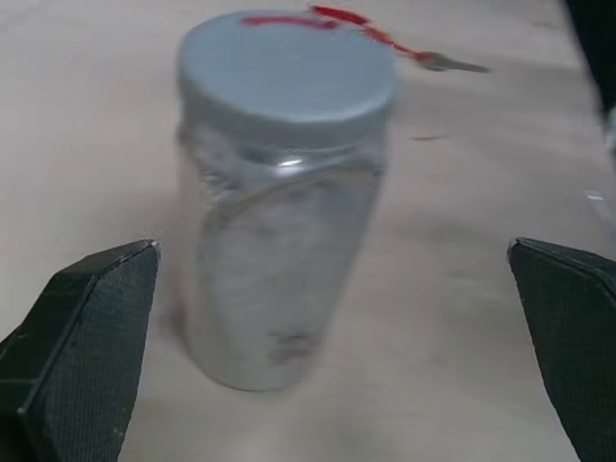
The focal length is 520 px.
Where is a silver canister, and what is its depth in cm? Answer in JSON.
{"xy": [287, 92], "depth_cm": 11.0}
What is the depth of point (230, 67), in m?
0.114
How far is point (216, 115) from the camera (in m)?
0.107
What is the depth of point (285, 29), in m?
0.130
